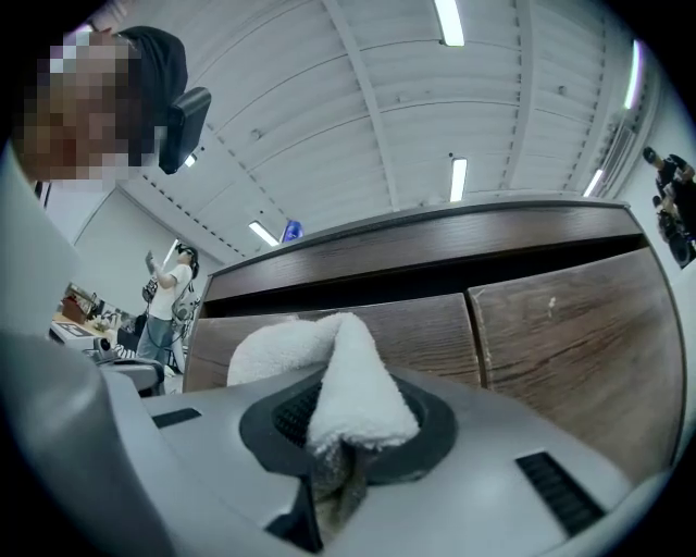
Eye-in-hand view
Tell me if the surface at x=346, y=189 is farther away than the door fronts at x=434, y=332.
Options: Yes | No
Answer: Yes
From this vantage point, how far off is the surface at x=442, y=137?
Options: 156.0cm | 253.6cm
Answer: 156.0cm
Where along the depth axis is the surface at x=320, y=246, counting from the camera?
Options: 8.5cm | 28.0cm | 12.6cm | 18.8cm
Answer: 18.8cm
